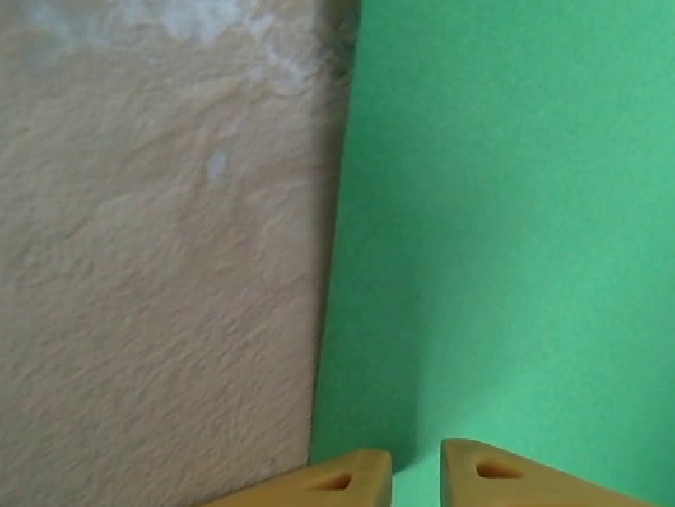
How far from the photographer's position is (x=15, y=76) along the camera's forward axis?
50mm

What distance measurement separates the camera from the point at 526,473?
78mm

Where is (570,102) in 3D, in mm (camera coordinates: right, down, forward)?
(33, -21, 87)

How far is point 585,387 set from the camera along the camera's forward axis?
120 millimetres

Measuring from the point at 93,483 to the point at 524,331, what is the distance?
65 mm

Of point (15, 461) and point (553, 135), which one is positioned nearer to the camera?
point (15, 461)

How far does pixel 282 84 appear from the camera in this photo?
0.202ft

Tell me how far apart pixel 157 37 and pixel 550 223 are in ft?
0.208

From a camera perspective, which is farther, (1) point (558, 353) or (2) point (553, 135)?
(1) point (558, 353)

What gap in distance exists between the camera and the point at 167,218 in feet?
0.198

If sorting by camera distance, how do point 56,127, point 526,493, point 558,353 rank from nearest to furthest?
1. point 56,127
2. point 526,493
3. point 558,353

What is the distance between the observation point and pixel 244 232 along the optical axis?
0.066m

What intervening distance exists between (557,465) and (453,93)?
0.276 feet

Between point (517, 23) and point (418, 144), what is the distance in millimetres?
20

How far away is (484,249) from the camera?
0.289ft

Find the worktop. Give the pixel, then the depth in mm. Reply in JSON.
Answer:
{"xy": [81, 257], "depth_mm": 58}

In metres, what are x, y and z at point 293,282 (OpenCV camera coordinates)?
(-0.005, 0.003, 0.071)

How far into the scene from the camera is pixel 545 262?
9.7 centimetres
